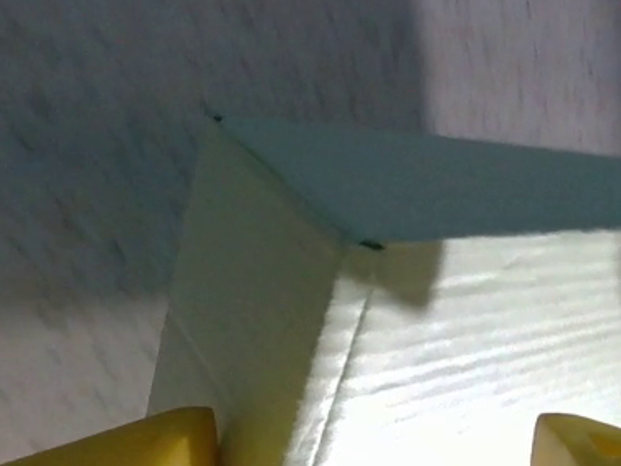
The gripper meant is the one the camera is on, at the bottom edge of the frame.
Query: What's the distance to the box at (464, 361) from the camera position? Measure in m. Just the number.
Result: 0.099
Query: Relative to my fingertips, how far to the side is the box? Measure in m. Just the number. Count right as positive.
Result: +0.014
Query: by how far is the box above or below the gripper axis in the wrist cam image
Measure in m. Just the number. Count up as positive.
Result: +0.007
